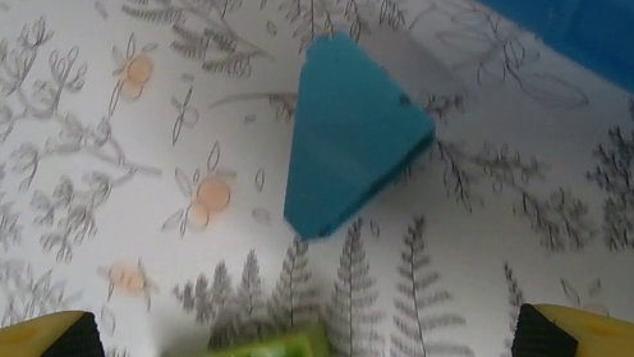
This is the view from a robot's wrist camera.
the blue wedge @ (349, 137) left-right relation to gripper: Right.
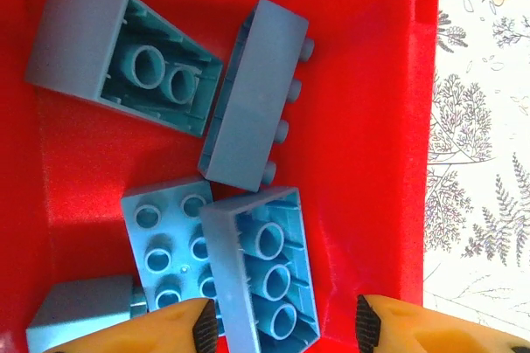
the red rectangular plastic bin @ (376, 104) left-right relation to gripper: Right.
